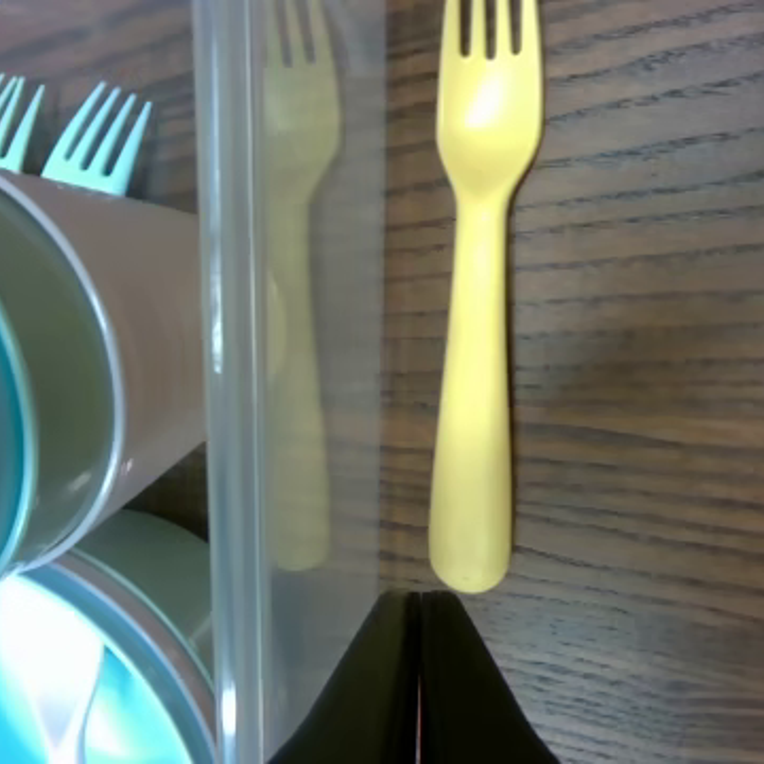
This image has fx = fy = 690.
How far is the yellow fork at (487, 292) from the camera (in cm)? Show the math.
Actual size ~ 13.9 cm
Edge pixels: (482, 591), (491, 56)
Size in the image = sqrt((491 - 482)**2 + (591 - 56)**2) = 535 px
Depth = focal length * actual size / size in the image = 690 * 13.9 / 535 = 17.9 cm
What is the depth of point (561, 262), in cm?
17.3
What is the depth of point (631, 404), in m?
0.17
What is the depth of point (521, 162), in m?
0.17
